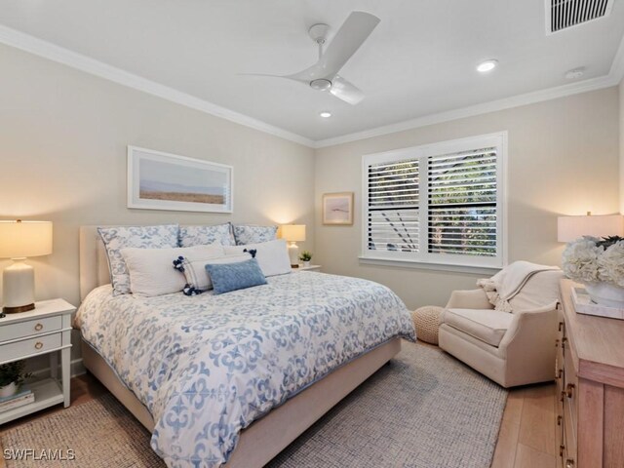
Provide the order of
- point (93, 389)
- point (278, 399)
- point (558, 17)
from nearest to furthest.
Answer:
point (278, 399)
point (558, 17)
point (93, 389)

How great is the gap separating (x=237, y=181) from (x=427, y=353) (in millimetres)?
2904

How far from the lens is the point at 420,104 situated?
3.42 metres

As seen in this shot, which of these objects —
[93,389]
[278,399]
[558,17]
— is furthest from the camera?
[93,389]

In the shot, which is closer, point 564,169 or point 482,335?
point 482,335

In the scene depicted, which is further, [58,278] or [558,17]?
[58,278]

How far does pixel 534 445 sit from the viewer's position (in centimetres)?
174

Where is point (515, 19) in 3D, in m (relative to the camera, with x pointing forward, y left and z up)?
(2.02, -1.36, 1.43)

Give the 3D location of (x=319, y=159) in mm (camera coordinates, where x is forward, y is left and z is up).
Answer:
(4922, -120, 1219)

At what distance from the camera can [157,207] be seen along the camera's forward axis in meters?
3.04

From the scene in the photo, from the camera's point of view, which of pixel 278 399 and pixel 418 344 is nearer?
pixel 278 399

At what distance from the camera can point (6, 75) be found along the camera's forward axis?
86.4 inches

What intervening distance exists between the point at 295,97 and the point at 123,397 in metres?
2.99

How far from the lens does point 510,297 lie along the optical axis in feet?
9.05

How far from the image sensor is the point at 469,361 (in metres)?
2.60

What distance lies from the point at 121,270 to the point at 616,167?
4388 millimetres

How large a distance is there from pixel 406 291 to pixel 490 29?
288 centimetres

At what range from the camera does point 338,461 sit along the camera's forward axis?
1628 mm

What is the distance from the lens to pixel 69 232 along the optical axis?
2498 mm

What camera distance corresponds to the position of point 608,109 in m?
2.76

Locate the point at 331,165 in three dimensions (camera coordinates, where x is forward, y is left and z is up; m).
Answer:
(4.77, -0.30, 1.09)

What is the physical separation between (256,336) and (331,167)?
3678 millimetres

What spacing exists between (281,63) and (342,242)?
2717 mm
